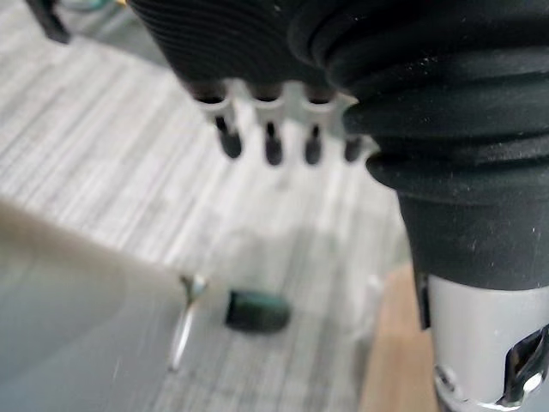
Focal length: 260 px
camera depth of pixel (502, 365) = 6.2 centimetres
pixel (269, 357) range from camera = 41.6 centimetres
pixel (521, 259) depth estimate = 5.4 centimetres
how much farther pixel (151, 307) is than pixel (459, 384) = 9.6 centimetres
